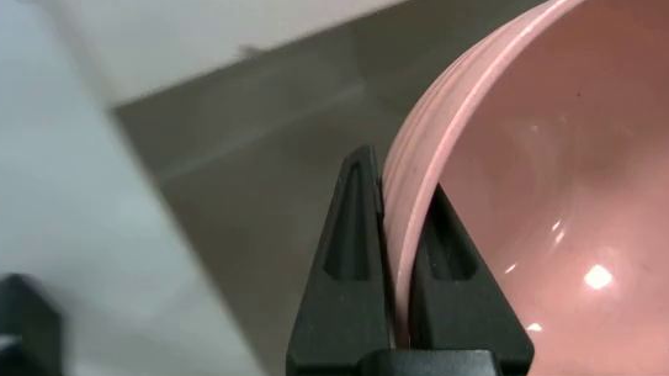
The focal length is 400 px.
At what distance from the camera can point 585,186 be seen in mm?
157

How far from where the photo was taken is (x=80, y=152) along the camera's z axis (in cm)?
9.7

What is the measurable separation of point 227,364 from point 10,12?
0.412 ft

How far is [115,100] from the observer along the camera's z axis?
104 millimetres

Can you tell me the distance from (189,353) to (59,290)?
0.160 feet

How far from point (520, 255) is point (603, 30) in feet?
0.29

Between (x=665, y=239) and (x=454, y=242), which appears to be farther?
(x=665, y=239)

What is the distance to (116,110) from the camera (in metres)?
0.11

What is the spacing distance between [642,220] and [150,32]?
183 mm

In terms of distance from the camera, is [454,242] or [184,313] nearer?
[454,242]

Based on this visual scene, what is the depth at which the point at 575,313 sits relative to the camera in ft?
0.52

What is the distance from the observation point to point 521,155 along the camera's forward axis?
0.15m

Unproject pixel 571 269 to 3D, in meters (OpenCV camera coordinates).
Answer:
(0.098, 0.034, 0.161)

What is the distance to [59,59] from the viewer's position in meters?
0.09

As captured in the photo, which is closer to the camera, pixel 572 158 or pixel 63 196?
pixel 63 196

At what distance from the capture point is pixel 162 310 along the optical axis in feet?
0.42

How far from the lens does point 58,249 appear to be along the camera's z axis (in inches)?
4.12

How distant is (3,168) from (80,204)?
17 millimetres

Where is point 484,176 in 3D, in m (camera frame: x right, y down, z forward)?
(0.056, -0.004, 0.147)

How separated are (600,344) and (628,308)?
0.73 inches

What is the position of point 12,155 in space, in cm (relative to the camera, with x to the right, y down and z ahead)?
(-6.9, -0.7, 9.1)
